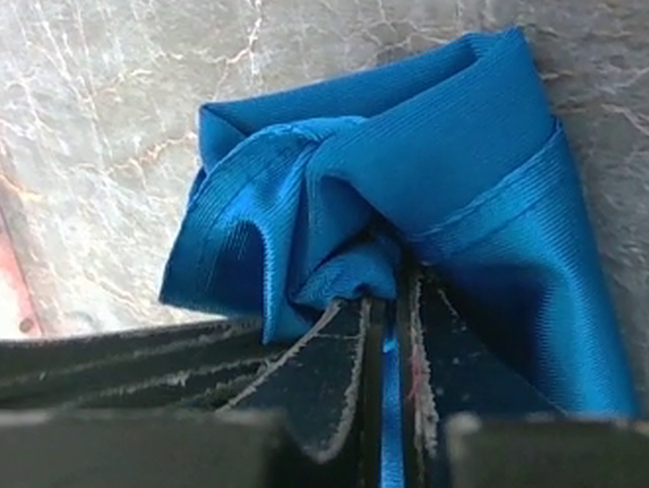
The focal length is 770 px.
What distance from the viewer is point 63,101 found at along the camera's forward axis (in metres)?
0.253

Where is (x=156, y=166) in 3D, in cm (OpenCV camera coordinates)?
(-4.8, -2.3, 22.6)

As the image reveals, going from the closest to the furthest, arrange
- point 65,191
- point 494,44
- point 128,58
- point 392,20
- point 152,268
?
point 494,44 → point 392,20 → point 128,58 → point 152,268 → point 65,191

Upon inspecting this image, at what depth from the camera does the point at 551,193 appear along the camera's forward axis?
0.113 meters

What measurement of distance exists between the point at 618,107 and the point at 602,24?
0.042ft

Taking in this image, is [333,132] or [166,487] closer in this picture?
[166,487]

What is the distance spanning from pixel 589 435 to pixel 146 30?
0.186m

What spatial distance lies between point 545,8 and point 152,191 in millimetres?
147

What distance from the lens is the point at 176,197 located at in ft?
0.737

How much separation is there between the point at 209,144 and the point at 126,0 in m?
0.085

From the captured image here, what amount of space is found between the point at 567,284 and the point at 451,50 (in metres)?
0.043

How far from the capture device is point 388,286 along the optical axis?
123 millimetres

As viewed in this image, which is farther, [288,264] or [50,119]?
[50,119]

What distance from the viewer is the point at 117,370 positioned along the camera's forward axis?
4.44 inches

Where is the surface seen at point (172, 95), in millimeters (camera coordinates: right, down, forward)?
(-40, -39, 204)

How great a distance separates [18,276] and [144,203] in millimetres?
140

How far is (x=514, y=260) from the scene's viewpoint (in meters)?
0.116

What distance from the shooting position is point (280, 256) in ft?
0.384

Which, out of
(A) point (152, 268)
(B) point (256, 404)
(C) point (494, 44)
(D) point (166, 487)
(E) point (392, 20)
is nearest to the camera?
(D) point (166, 487)

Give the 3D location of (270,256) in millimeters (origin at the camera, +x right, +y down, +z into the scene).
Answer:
(-8, 2, 117)

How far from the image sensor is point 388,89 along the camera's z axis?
12.8cm

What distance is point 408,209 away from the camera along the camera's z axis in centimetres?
11.6

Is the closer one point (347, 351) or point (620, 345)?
point (347, 351)
